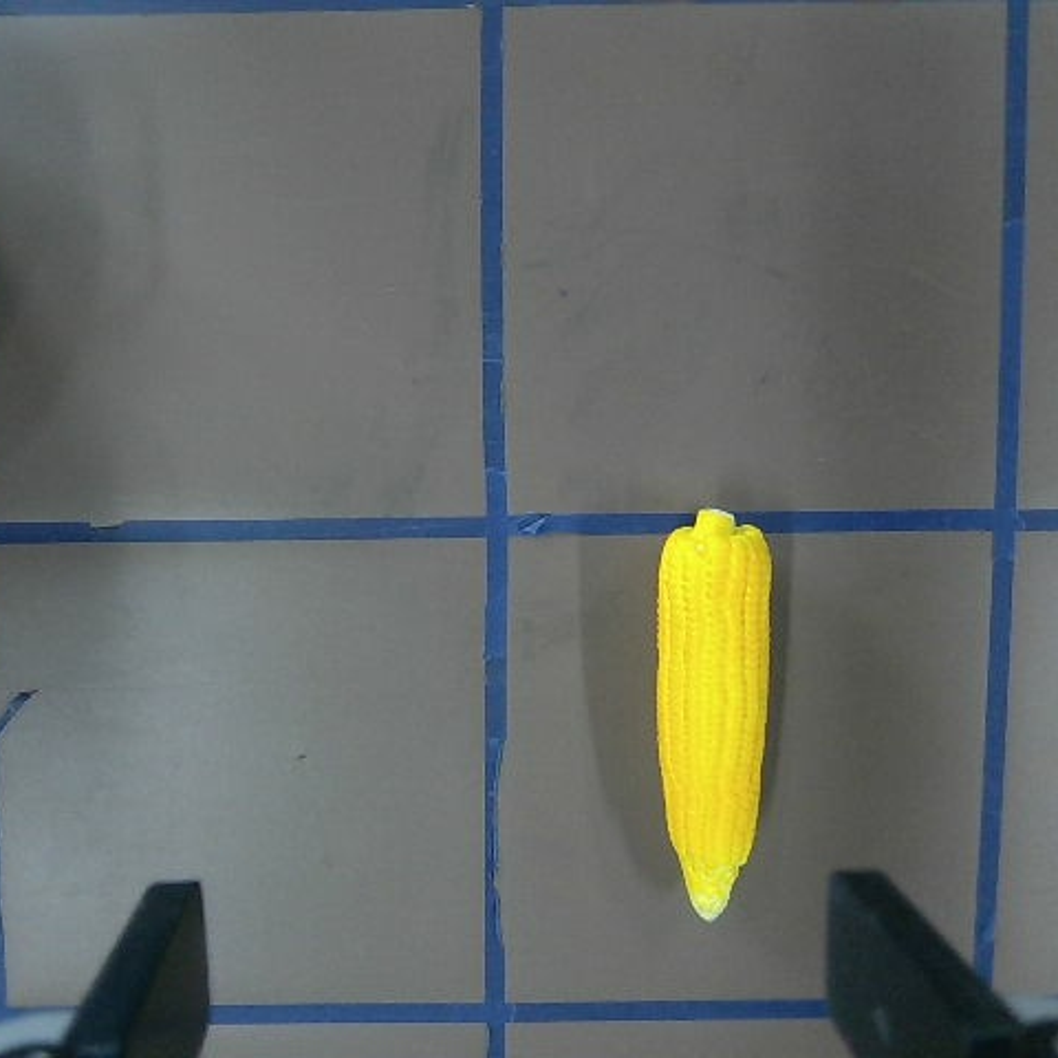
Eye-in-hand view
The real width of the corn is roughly 4.9 cm.
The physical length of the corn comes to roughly 18.7 cm.
